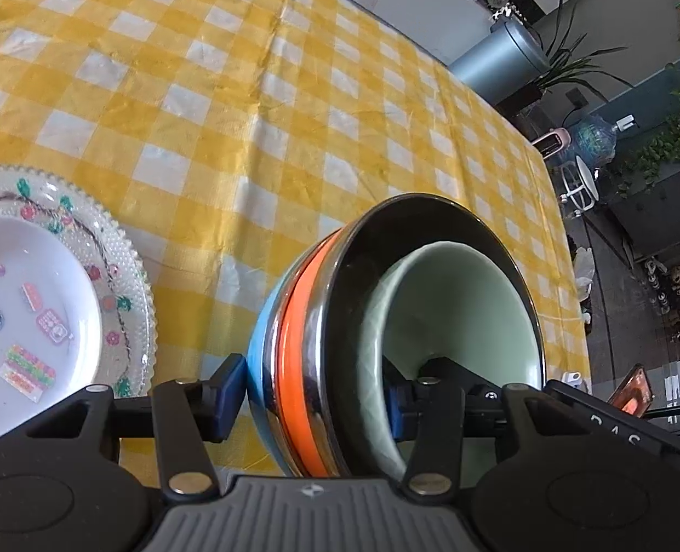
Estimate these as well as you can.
Guess how far the spot at pixel column 627, row 339 is from the lens.
[a] 3209 mm
[b] 2207 mm
=> [b]
Figure out whether the spot at pixel column 252, row 179 or the spot at pixel column 518, row 327 is nearer the camera.
[a] the spot at pixel column 518, row 327
[b] the spot at pixel column 252, row 179
=> [a]
Depth of the spot at pixel column 318, row 448 from the viewer?
[a] 105 mm
[b] 56 mm
=> [a]
closest to cam between the spot at pixel column 422, row 206 and the spot at pixel column 531, row 399?
[a] the spot at pixel column 531, row 399
[b] the spot at pixel column 422, row 206
=> [a]
How far back from the lens is the spot at pixel column 297, row 332?
[a] 69 mm
[b] 193 mm
[c] 41 mm
[d] 115 mm
=> [d]
how far the spot at pixel column 531, row 399 from the spot at pixel column 318, row 448
[a] 58 mm
[b] 114 mm
=> [a]
If you stretched a string from the spot at pixel column 297, row 332 straight to the spot at pixel column 518, row 327, how long would it be?
[a] 107 mm
[b] 63 mm
[c] 38 mm
[d] 22 mm
=> [a]
